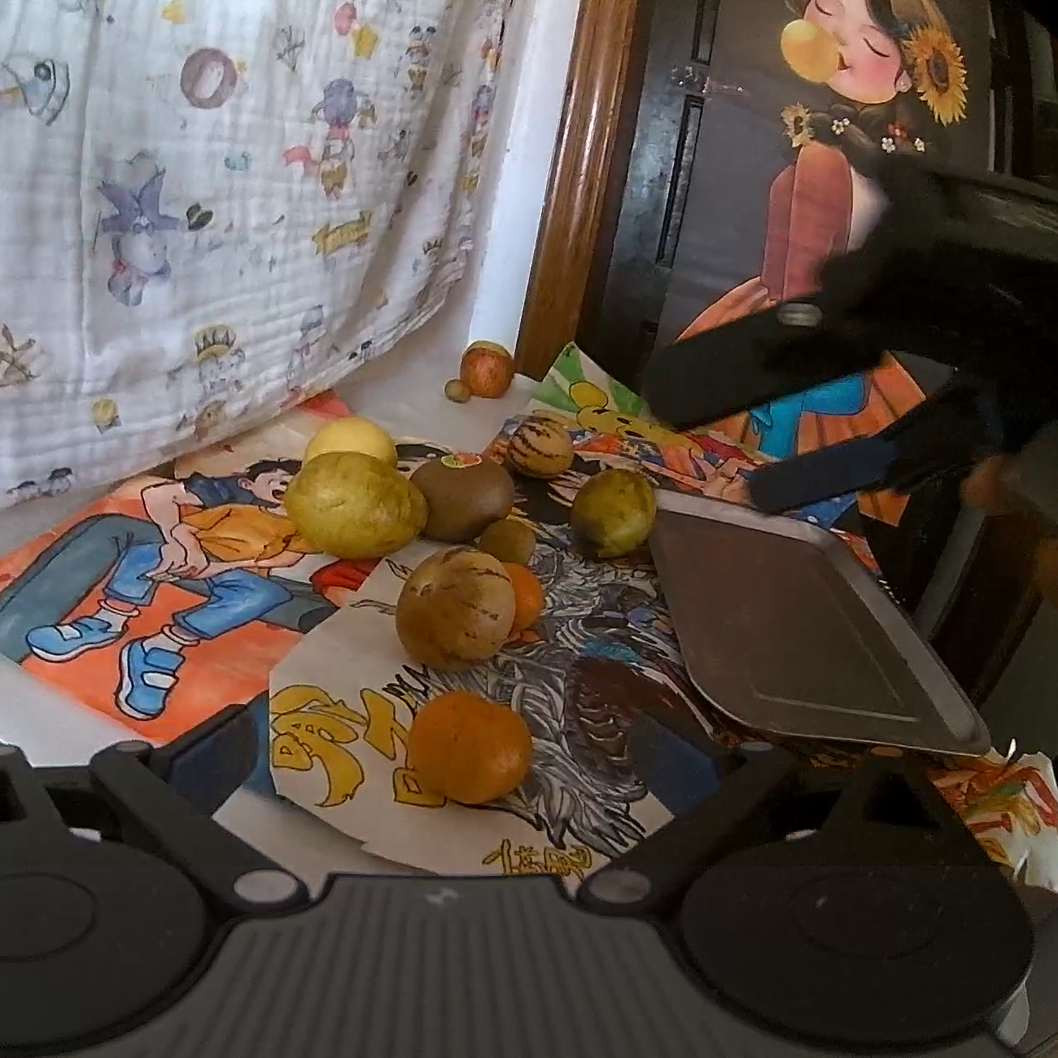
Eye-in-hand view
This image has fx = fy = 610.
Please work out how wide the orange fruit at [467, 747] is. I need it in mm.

38 mm, roughly.

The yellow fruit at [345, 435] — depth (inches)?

Maybe 13.1 in.

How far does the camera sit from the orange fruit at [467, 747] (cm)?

It's about 16.8 cm away.

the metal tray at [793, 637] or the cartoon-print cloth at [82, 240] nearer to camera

I'd say the cartoon-print cloth.

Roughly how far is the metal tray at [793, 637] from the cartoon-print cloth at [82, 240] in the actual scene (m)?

0.426 m or so.

